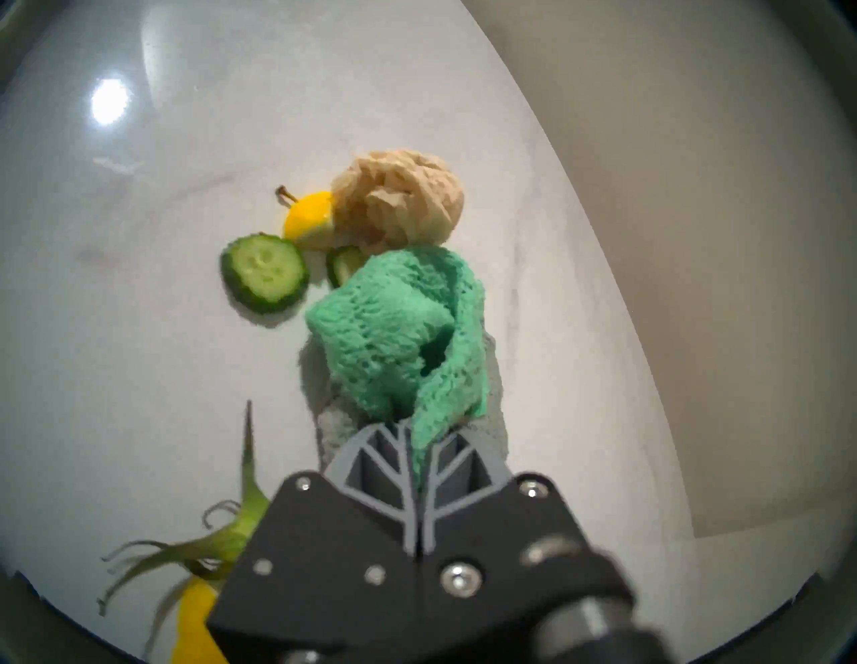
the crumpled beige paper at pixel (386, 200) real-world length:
4.9 cm
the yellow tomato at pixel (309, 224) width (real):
1.6 cm
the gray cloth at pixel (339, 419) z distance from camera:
10.3 cm
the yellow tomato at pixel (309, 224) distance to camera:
11.0 cm
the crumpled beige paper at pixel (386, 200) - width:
3.4 cm
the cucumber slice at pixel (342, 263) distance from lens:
12.3 cm
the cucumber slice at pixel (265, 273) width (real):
2.5 cm
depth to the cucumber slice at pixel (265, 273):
9.6 cm
